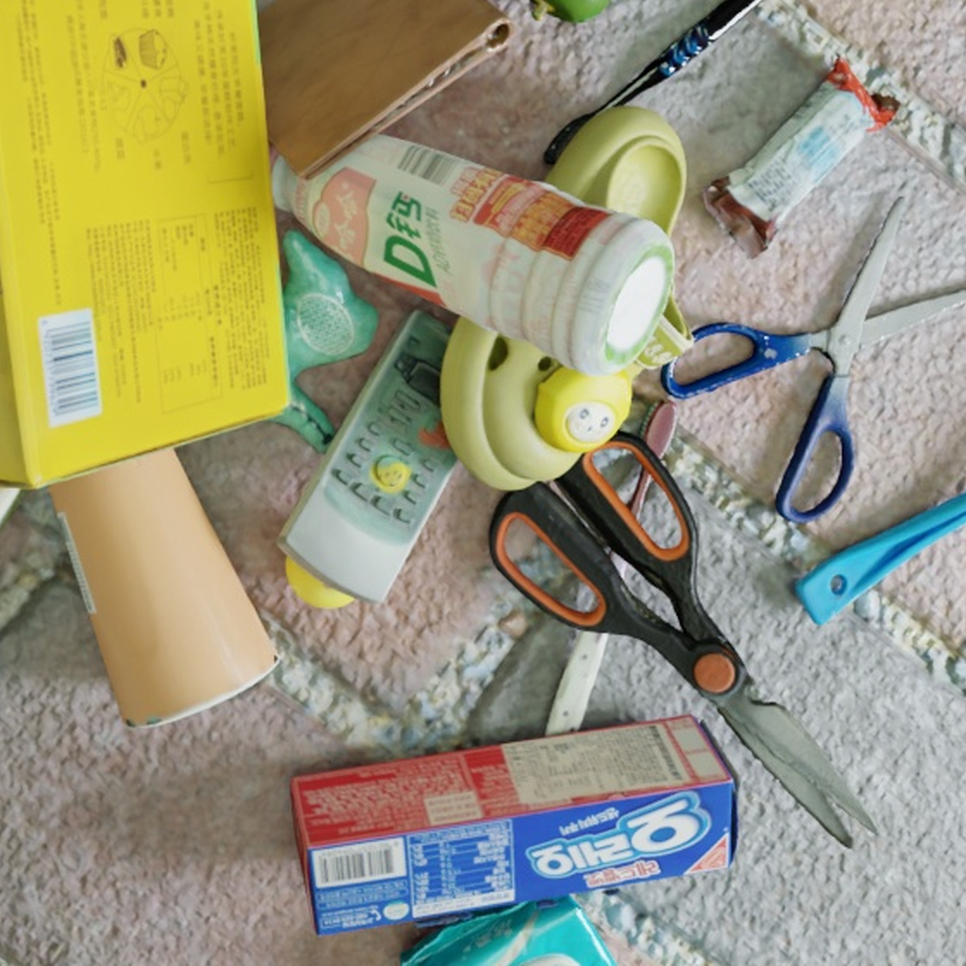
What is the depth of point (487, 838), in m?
0.730
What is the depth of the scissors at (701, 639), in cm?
75.4
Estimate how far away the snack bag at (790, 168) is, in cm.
76.3
